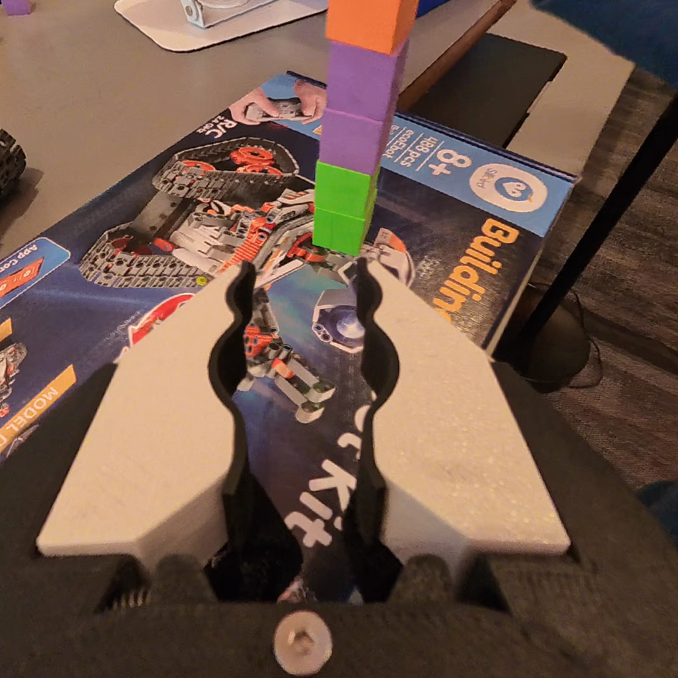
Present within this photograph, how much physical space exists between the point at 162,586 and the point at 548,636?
0.045 meters

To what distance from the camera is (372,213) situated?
0.250 meters

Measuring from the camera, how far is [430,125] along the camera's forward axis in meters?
0.318

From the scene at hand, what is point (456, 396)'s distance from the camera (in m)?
0.088

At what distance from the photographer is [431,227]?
0.261m

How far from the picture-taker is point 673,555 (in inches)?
2.59

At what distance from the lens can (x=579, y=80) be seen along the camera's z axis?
0.485 meters

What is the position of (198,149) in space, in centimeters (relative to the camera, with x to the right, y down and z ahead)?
(-8.9, -12.1, 28.5)

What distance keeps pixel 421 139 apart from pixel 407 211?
0.075 metres

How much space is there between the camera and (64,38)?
1.569 feet

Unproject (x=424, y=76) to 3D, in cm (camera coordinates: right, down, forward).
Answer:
(8.4, -26.4, 46.4)

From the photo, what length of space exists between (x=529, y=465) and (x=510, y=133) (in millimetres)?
421

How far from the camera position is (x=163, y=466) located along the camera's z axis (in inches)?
2.83

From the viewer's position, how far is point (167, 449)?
0.075 meters

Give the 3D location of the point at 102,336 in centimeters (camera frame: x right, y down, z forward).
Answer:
(-10.6, -0.2, 20.3)
